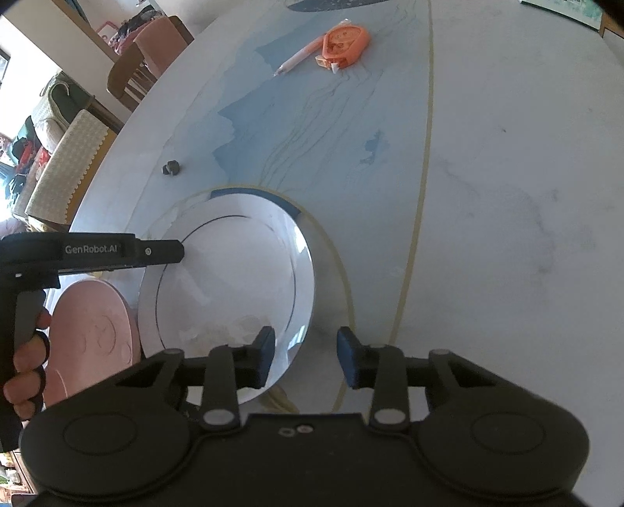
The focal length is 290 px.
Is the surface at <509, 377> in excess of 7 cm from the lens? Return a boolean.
True

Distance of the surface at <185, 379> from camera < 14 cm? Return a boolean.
True

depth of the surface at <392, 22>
26.8 cm.

